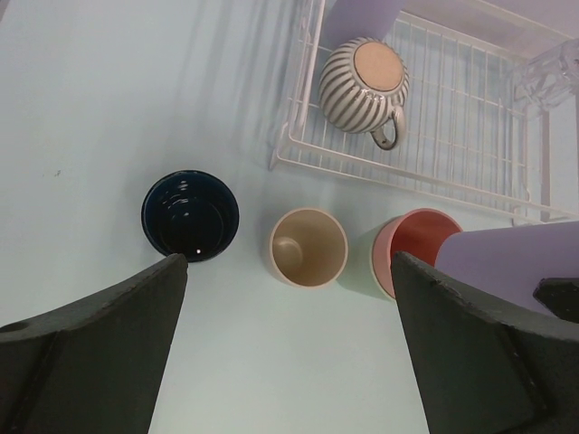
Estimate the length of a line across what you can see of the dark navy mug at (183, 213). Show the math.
Physical span ≈ 8.8 cm
Edges: (143, 202), (237, 228)
Span in the image = √((237 − 143)² + (228 − 202)²) = 98 px
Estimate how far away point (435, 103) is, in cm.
54.1
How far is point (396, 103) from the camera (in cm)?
38.3
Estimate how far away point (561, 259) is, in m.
0.188
